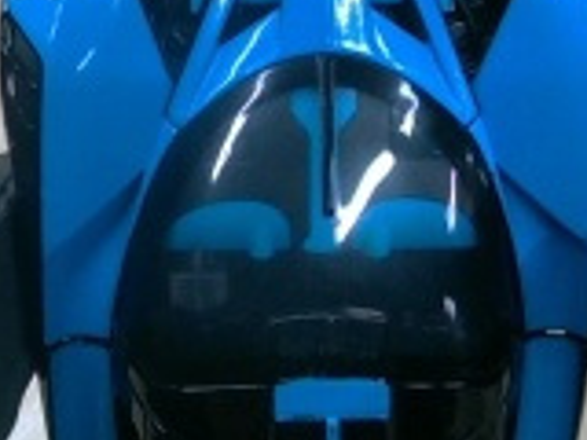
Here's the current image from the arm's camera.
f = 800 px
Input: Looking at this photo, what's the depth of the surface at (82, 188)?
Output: Approximately 7.9 centimetres.
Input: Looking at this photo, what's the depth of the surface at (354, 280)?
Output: Approximately 7.8 centimetres.
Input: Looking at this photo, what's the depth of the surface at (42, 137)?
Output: Approximately 7.9 centimetres.
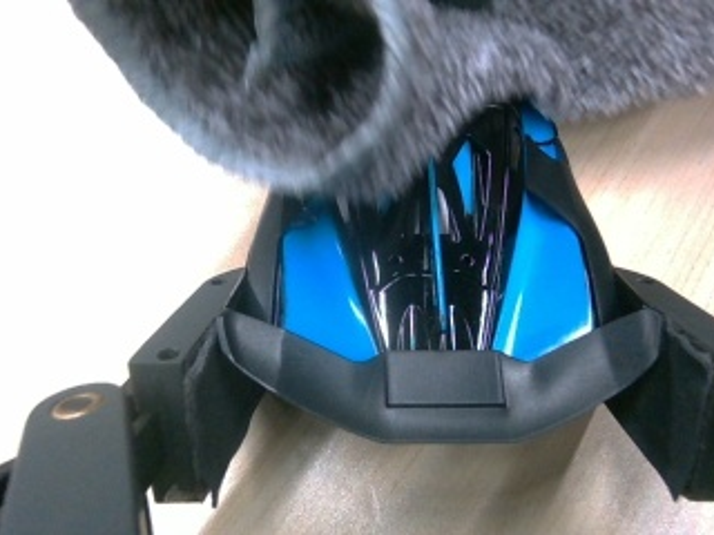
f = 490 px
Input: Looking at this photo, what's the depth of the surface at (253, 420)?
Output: Approximately 10.2 centimetres.
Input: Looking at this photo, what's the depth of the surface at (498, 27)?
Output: Approximately 9.7 centimetres.
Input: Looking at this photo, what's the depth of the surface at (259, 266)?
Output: Approximately 8.0 centimetres.
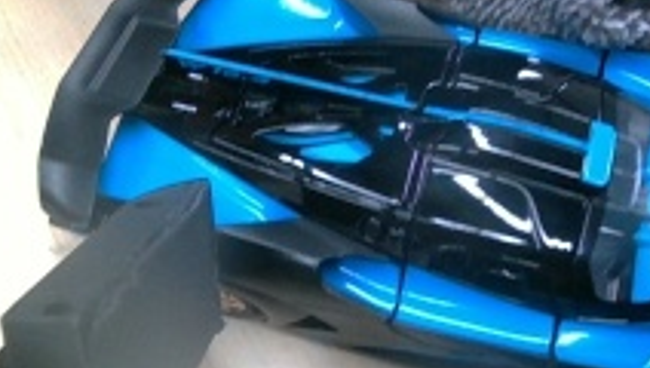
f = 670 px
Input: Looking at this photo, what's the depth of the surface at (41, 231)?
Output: Approximately 14.3 centimetres.
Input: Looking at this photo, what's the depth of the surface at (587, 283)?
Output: Approximately 9.4 centimetres.
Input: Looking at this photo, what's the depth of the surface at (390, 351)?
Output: Approximately 11.3 centimetres.
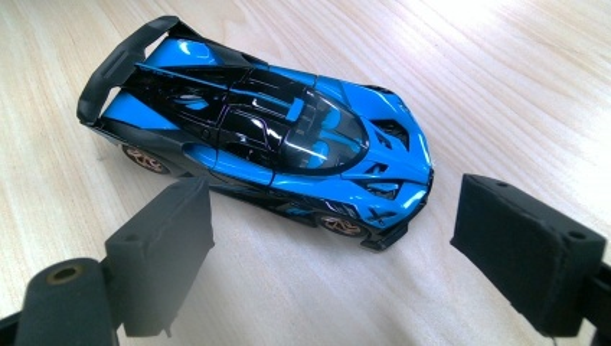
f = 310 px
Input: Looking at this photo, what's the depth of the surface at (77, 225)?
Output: Approximately 13.4 centimetres.
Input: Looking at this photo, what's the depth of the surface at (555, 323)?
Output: Approximately 6.5 centimetres.
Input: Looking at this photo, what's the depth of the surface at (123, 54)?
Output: Approximately 13.6 centimetres.
